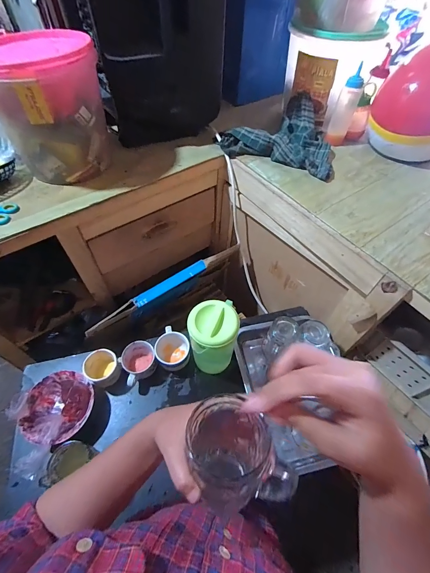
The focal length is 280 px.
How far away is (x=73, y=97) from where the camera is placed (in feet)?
1.904

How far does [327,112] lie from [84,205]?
73.8cm

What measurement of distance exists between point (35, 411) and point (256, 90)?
4.178 ft

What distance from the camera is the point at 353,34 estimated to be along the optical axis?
68.1cm

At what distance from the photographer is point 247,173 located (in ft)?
2.527

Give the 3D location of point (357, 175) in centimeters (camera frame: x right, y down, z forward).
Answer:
(38.4, -30.0, 75.0)

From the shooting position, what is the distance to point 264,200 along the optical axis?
764mm

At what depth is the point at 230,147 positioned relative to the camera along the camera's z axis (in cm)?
78.5

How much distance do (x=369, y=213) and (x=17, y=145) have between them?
82.8 cm

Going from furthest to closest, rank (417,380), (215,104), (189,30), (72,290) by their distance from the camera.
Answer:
(72,290) → (215,104) → (417,380) → (189,30)

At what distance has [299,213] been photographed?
2.207 feet

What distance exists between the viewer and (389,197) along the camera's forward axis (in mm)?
687

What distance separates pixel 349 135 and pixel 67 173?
0.798 meters

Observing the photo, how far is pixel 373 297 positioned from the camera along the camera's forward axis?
1.986ft

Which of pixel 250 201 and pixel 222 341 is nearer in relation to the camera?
pixel 222 341

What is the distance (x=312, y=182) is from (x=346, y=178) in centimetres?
10.7

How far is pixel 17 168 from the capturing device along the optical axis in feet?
2.347

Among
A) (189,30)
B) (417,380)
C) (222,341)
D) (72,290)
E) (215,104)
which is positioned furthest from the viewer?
(72,290)

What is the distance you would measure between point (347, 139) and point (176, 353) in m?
0.813

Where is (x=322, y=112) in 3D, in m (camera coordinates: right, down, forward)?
(0.319, -0.518, 0.832)

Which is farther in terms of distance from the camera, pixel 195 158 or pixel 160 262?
pixel 160 262

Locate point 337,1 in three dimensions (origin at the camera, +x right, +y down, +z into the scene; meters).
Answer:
(0.291, -0.676, 0.661)

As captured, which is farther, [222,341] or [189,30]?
[189,30]
